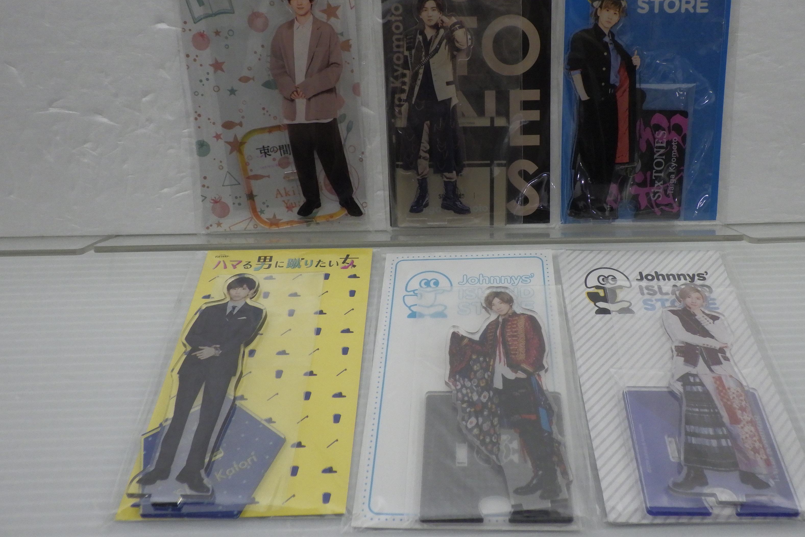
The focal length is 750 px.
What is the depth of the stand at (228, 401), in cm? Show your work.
Opposite edges: (243, 250), (243, 516)
Actual span ~ 16.8 cm
Span in pixels = 516 - 250 = 266 px
Distance = focal length * actual span / span in pixels = 750 * 16.8 / 266 = 47.4 cm
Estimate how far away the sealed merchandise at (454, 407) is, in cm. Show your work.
Opposite edges: (468, 251), (468, 527)
Actual span ~ 17.4 cm
Span in pixels = 527 - 251 = 276 px
Distance = focal length * actual span / span in pixels = 750 * 17.4 / 276 = 47.3 cm
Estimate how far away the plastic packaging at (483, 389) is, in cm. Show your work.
Opposite edges: (469, 252), (469, 528)
Actual span ~ 17.4 cm
Span in pixels = 528 - 252 = 276 px
Distance = focal length * actual span / span in pixels = 750 * 17.4 / 276 = 47.3 cm
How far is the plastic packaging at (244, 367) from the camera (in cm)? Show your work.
Opposite edges: (248, 249), (248, 517)
Actual span ~ 16.9 cm
Span in pixels = 517 - 249 = 268 px
Distance = focal length * actual span / span in pixels = 750 * 16.9 / 268 = 47.3 cm
